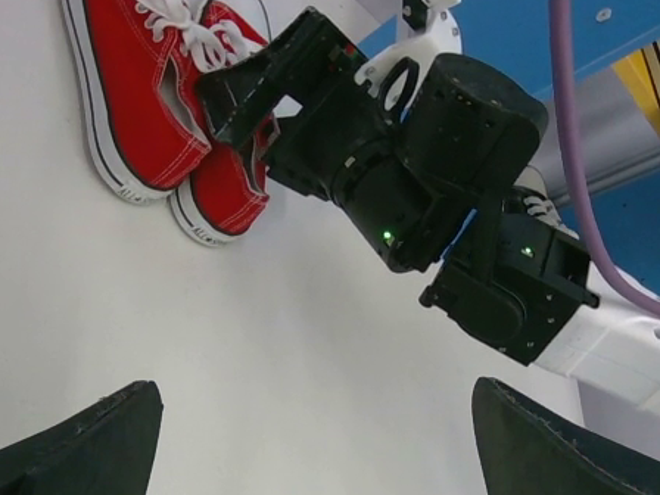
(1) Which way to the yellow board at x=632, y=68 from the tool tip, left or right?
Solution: right
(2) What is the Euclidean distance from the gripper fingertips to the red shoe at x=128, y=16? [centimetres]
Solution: 35.5
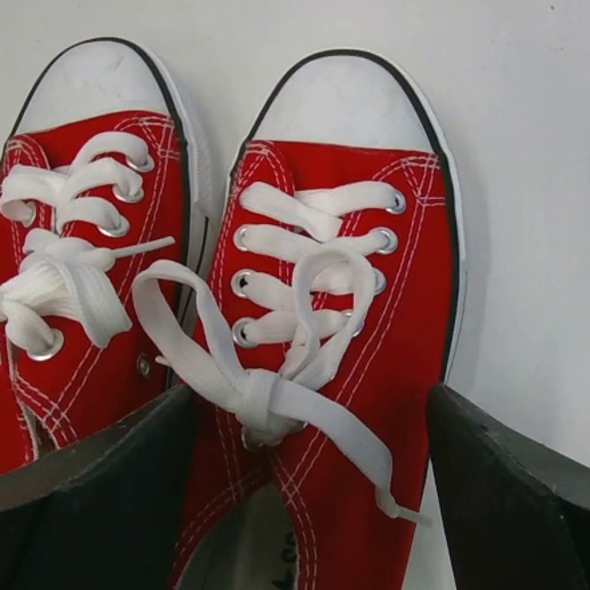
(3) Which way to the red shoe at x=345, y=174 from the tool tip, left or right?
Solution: right
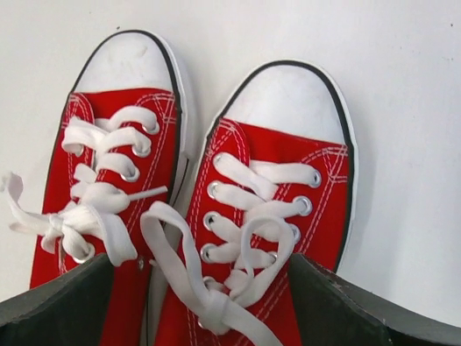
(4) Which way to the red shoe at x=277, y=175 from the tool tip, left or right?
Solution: right
